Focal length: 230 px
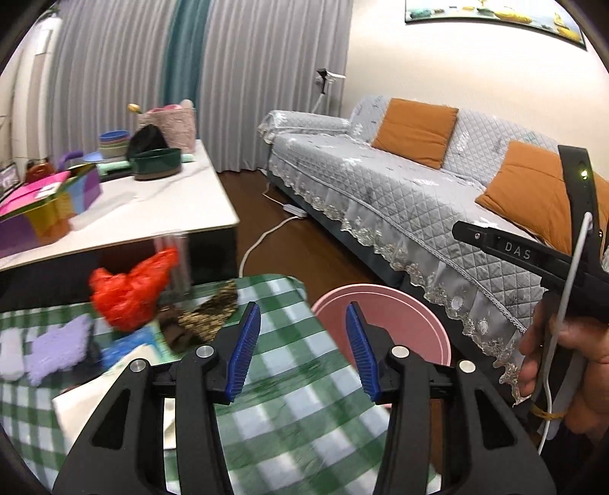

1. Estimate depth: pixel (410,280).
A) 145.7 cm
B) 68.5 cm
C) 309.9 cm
B
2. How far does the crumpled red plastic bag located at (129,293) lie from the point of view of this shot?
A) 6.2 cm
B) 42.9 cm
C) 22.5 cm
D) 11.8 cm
C
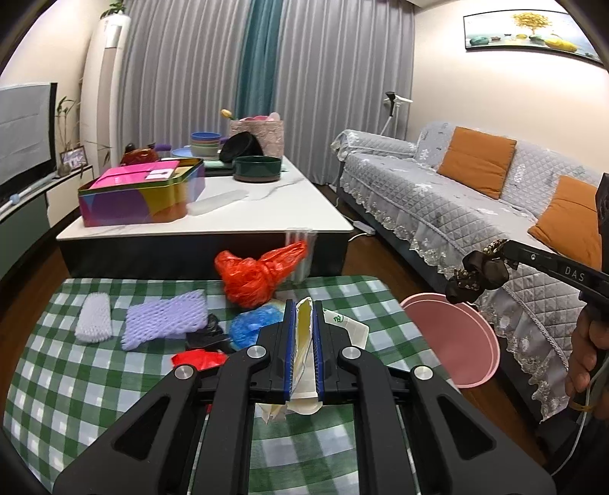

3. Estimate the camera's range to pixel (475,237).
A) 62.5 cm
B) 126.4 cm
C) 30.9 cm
A
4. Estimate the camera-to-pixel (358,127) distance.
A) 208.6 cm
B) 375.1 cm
A
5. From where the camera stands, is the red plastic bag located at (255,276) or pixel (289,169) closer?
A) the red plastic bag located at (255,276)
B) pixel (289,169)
A
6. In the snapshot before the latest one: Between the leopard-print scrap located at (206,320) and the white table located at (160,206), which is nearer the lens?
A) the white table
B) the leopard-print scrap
B
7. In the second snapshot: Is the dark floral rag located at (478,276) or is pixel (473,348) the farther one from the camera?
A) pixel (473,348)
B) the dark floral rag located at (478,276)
A
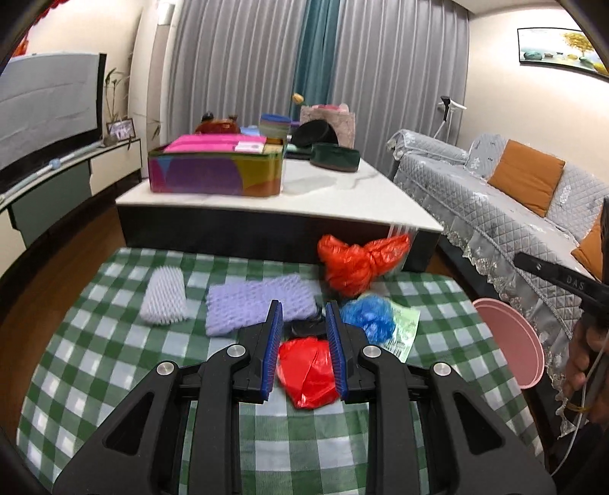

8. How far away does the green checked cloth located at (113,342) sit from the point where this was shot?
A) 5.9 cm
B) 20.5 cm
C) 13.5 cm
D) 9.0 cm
B
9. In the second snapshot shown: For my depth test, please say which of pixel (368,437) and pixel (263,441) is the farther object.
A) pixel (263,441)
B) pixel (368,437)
A
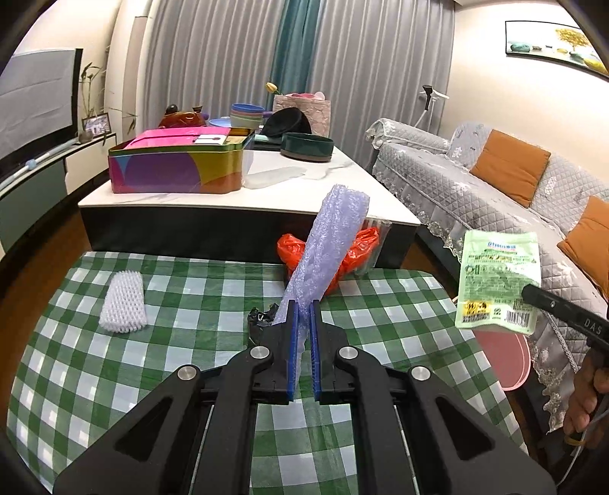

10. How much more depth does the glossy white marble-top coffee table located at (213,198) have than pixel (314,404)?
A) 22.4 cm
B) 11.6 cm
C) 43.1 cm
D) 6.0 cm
B
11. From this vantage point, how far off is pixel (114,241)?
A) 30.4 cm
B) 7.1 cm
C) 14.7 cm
A
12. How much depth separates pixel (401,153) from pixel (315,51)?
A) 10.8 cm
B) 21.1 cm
B
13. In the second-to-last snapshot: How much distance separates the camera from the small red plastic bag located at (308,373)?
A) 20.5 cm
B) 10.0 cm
A
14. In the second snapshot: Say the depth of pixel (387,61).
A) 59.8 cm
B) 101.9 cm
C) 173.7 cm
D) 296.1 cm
C
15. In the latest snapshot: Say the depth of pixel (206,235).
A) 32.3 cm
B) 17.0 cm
A
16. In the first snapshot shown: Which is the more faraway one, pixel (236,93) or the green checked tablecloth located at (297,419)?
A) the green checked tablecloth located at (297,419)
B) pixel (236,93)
B
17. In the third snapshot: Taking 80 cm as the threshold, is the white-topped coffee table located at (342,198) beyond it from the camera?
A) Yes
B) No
B
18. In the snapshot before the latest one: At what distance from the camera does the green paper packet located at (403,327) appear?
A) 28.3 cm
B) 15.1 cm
A
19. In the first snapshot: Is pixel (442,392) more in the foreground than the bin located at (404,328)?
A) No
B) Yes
B
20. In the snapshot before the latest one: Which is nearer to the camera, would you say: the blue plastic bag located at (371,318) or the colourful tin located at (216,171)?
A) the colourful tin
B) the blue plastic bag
B
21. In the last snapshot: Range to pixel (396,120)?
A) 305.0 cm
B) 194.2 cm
B
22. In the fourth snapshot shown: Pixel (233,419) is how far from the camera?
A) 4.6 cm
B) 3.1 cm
A
